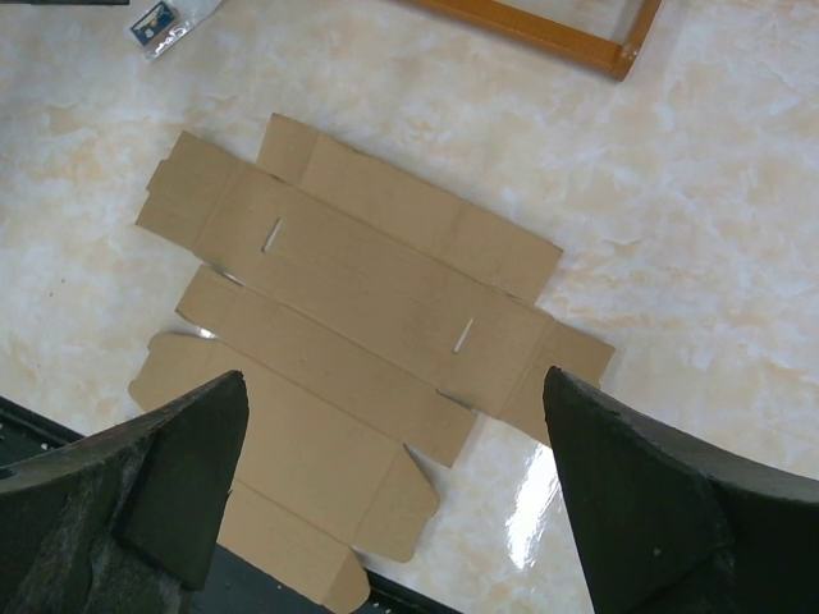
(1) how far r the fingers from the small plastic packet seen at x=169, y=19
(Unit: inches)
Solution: 17.4
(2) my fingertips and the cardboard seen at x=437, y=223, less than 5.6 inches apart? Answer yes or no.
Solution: no
